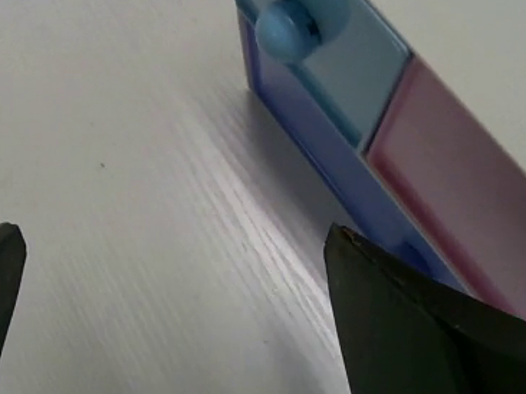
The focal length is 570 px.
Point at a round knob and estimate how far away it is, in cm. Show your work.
Pixel: (288, 32)
Edge pixels: (266, 7), (305, 56)
Apparent size = sqrt((305 - 266)^2 + (56 - 7)^2) = 63 px
Physical size ≈ 1.8 cm
Depth = focal length * physical size / apparent size = 570 * 1.8 / 63 = 16.3 cm
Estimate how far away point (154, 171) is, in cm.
28.4
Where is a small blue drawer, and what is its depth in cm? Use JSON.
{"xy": [314, 20], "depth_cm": 15.2}
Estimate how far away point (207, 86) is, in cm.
29.2
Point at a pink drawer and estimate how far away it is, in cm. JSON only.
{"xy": [510, 246], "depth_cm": 12.9}
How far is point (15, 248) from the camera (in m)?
0.15
